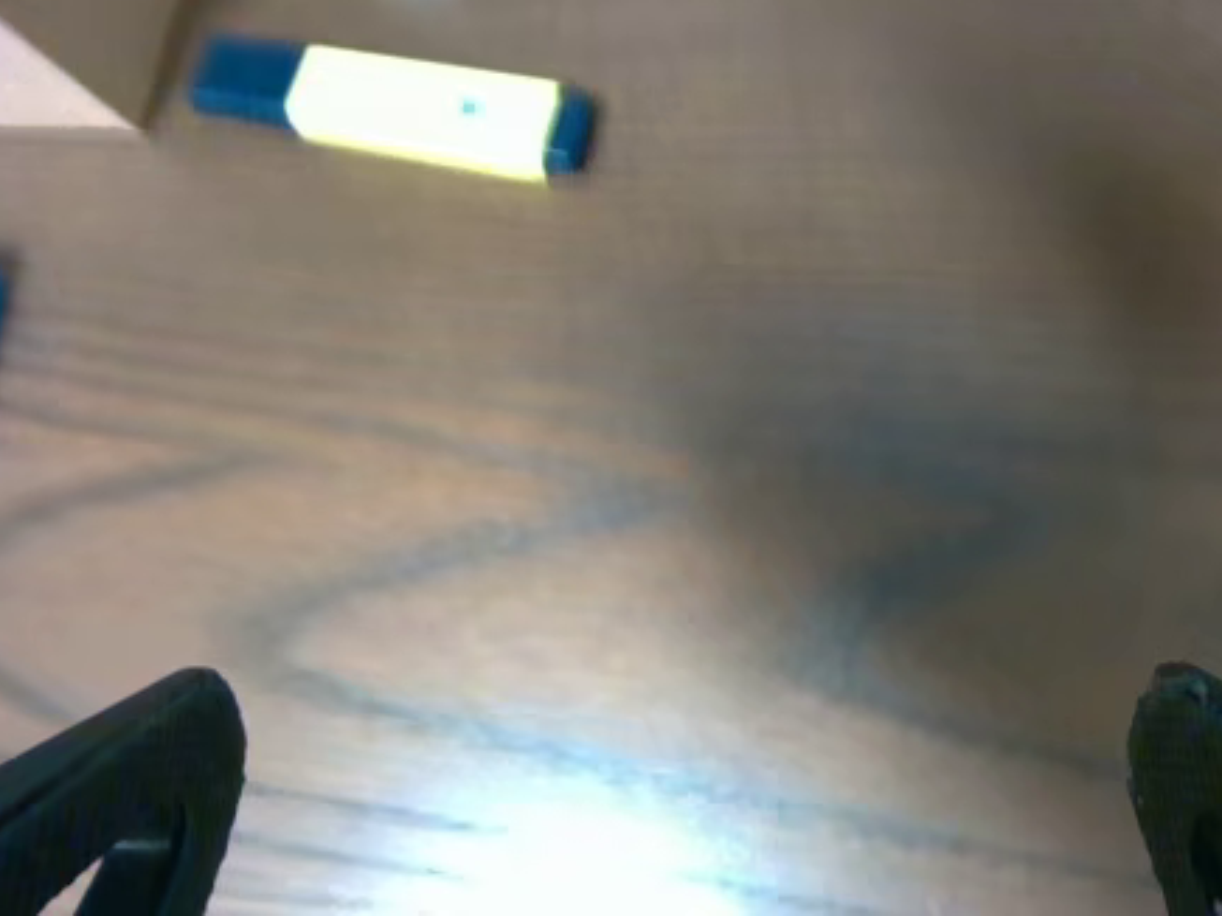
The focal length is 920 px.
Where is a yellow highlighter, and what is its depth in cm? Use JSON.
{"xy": [498, 125], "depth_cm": 24.3}
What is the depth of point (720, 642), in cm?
21.5
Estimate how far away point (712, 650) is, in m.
0.215
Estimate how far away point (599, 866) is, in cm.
20.6
